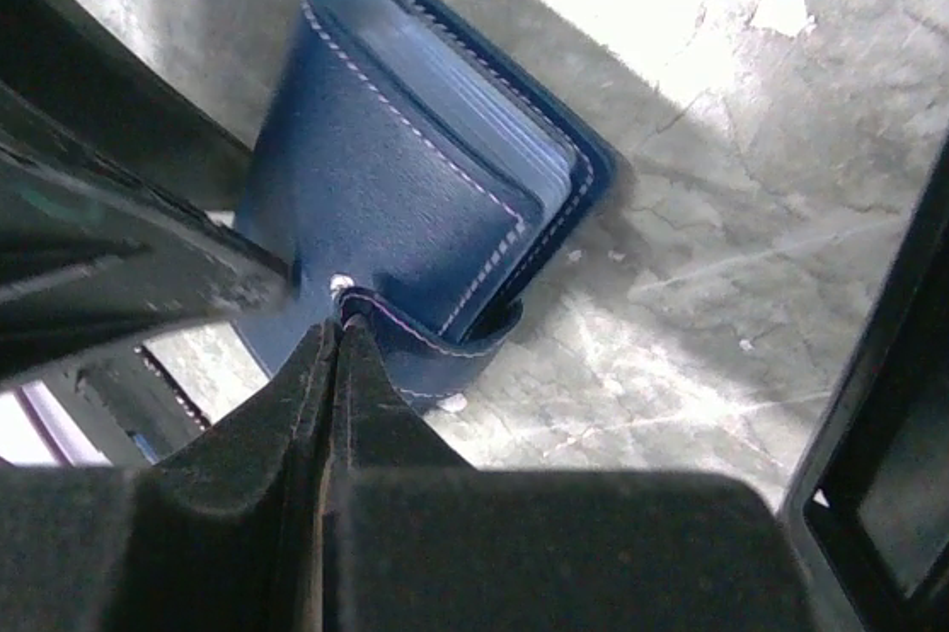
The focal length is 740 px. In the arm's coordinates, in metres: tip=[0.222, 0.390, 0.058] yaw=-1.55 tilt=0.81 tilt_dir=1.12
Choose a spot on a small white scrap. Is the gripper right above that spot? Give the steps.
Small white scrap: at (782, 16)
Spot straight below the gripper: (375, 316)
Error right in the picture ≈ 0.053 m
Error up in the picture ≈ 0.065 m
Picture right, in the arm's axes = (cos(yaw), sin(yaw)) = (cos(-1.55), sin(-1.55)) = (0.021, -1.000)
Picture up, in the arm's axes = (-sin(yaw), cos(yaw)) = (1.000, 0.021)
Move = error right · picture right + error up · picture up = 0.053 · (0.021, -1.000) + 0.065 · (1.000, 0.021) = (0.066, -0.052) m
New position = tip + move = (0.222, 0.390) + (0.066, -0.052) = (0.288, 0.338) m
Distance to move = √(0.066² + (-0.052)²) = 0.084 m
Lined up (within 0.02 m)? 0.084 ≥ 0.02, so no
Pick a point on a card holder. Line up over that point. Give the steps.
Card holder: at (431, 172)
Spot straight below the gripper: (375, 316)
Error right in the picture ≈ 0.011 m
Error up in the picture ≈ 0.036 m
Picture right, in the arm's axes = (cos(yaw), sin(yaw)) = (cos(-1.55), sin(-1.55)) = (0.021, -1.000)
Picture up, in the arm's axes = (-sin(yaw), cos(yaw)) = (1.000, 0.021)
Move = error right · picture right + error up · picture up = 0.011 · (0.021, -1.000) + 0.036 · (1.000, 0.021) = (0.036, -0.010) m
New position = tip + move = (0.222, 0.390) + (0.036, -0.010) = (0.258, 0.380) m
Distance to move = √(0.036² + (-0.010)²) = 0.037 m
Lined up already (within 0.02 m)? 0.037 ≥ 0.02, so no
